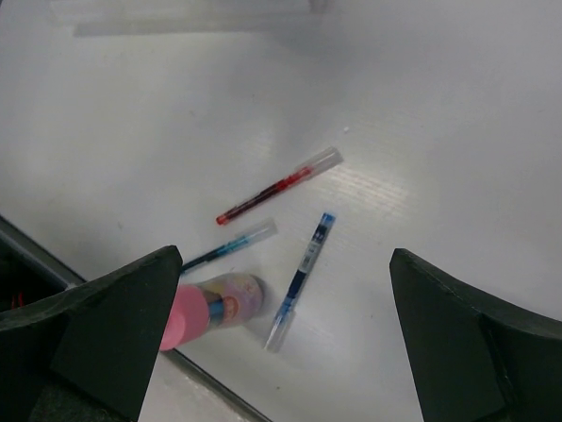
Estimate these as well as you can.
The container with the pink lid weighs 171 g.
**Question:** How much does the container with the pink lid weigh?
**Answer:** 171 g

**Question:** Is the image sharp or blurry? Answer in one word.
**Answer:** Blurry

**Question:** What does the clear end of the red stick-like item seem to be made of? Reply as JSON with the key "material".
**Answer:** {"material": "plastic"}

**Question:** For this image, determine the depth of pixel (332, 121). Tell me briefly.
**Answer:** The distance from the camera to pixel (332, 121) is 34 cm.

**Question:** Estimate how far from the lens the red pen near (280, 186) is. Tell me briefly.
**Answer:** Relative to the camera, the red pen near (280, 186) sits at a depth of 36 cm.

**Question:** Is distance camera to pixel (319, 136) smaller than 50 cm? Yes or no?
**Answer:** yes

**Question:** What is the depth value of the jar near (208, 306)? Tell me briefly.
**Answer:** From the viewpoint of this photo, the jar near (208, 306) is 28 cm away.

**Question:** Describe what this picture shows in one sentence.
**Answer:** Three slim pen-like items and a small container with a pink lid are on a pale surface, with two dark gripper fingers at the edges.

